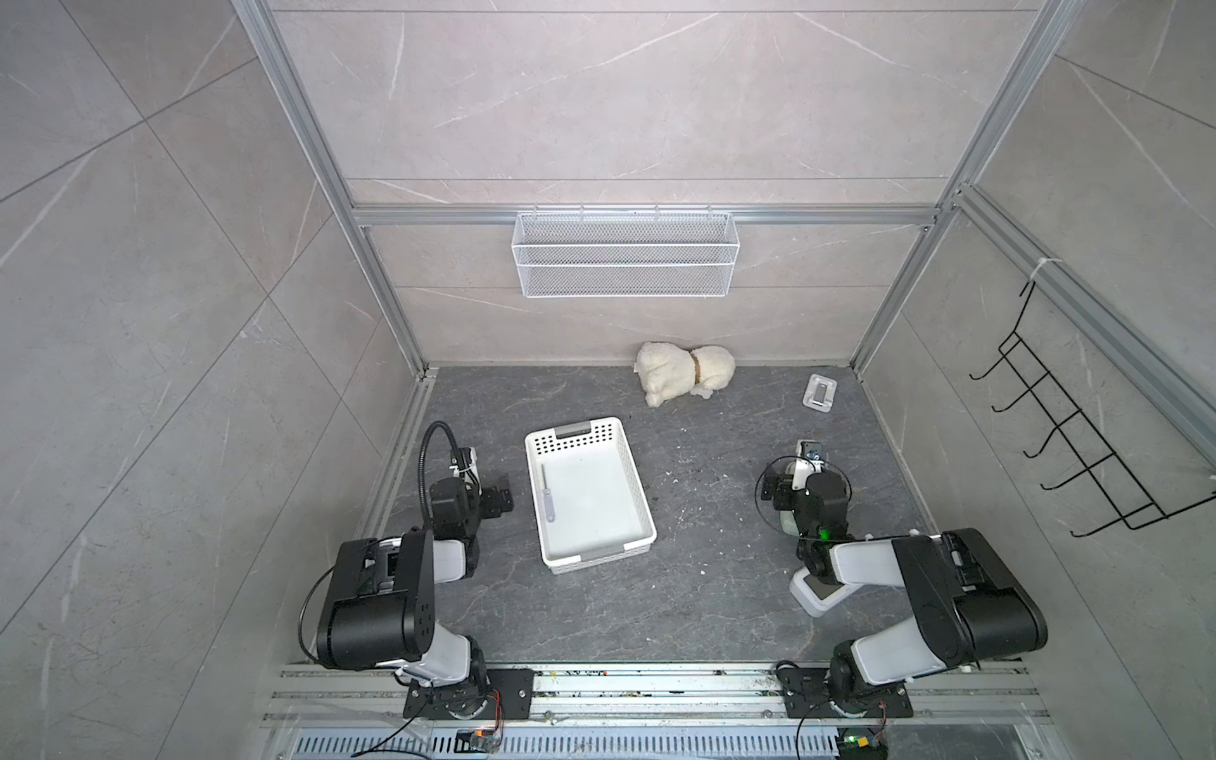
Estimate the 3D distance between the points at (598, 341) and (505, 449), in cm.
37.3
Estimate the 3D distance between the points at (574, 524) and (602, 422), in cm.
22.6
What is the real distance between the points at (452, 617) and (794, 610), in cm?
62.1
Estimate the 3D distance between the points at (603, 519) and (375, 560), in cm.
49.4
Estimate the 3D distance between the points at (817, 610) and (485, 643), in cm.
58.2
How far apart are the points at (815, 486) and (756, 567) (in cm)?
24.6
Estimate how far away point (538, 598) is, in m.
0.85
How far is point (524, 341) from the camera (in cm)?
121.9
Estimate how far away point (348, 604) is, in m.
0.46
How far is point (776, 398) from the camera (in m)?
1.17
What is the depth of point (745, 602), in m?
0.85
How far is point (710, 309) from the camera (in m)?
1.13
